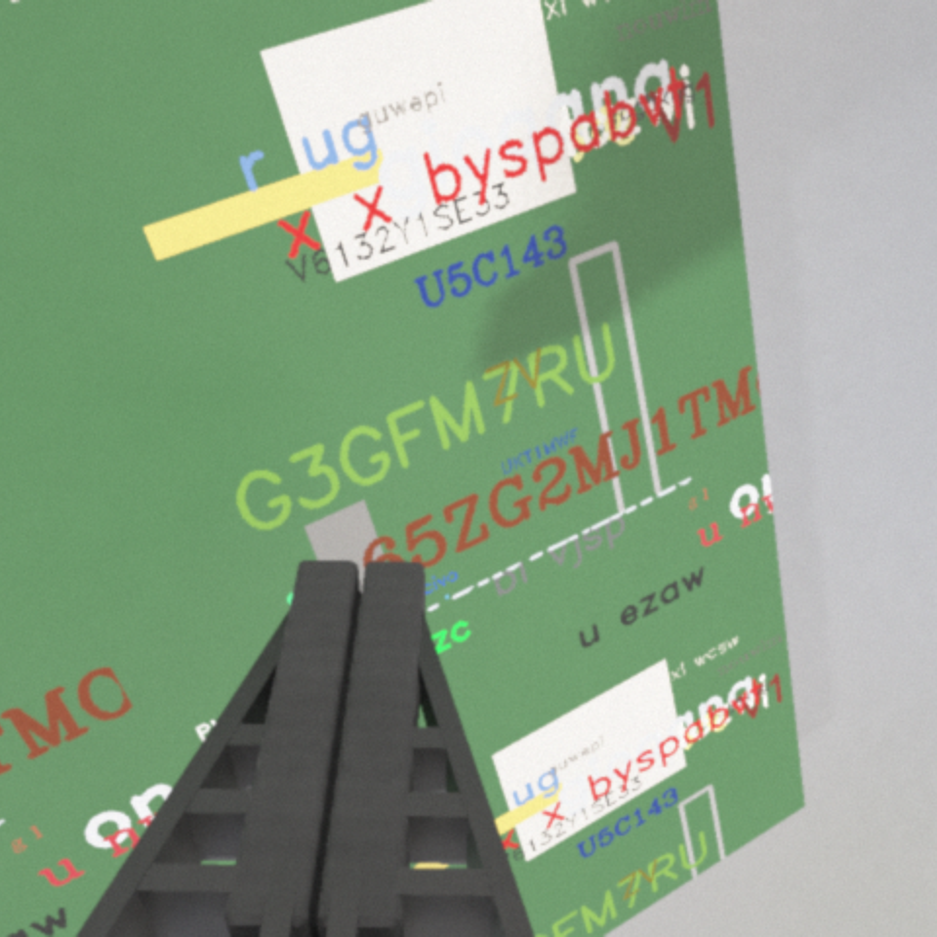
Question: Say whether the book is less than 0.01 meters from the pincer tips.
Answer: No

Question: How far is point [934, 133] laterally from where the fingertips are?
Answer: Right 0.080 meters

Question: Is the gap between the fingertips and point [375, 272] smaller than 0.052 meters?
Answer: Yes

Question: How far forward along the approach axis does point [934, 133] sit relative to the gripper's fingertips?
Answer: ~0.081 meters

